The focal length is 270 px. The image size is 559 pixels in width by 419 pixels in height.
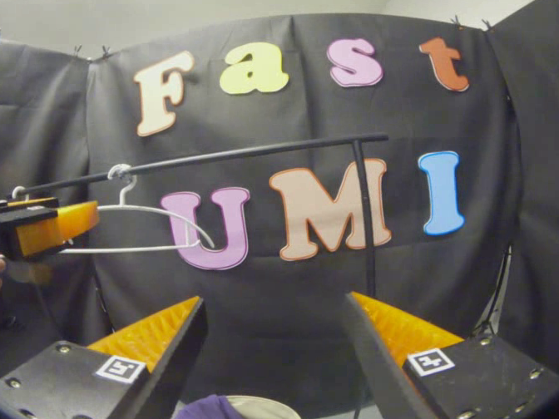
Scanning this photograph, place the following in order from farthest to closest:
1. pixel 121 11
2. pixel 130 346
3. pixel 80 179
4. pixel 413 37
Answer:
1. pixel 121 11
2. pixel 413 37
3. pixel 80 179
4. pixel 130 346

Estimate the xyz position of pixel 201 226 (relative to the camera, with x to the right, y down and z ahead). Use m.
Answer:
(-0.252, 0.065, 0.840)

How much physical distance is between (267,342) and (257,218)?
52.3 cm

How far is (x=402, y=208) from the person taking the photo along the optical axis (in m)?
0.80

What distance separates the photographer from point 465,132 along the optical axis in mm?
771

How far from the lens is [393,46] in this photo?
0.77m

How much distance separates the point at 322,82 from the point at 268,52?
0.787 ft

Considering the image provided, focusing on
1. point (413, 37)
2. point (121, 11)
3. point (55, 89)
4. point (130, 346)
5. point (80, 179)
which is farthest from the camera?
point (121, 11)

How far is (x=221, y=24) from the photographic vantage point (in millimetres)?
812

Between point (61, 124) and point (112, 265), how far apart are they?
0.64 metres

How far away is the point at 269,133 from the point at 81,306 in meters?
1.01

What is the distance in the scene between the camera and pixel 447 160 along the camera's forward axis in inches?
30.62

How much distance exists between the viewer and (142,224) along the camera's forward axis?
840 mm

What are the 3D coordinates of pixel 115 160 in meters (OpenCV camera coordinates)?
(-0.610, -0.195, 0.841)

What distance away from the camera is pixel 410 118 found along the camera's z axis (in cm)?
78.2

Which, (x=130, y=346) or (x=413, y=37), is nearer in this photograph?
(x=130, y=346)

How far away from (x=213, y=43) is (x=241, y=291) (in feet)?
3.40

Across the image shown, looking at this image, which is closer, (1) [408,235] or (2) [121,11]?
(1) [408,235]

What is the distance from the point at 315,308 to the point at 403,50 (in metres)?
1.13

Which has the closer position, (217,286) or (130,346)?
(130,346)

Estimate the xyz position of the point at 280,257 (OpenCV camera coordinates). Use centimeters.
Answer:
(0.5, 17.3, 83.8)

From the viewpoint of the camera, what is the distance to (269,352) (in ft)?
2.83

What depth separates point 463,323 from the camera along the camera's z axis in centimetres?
84.1
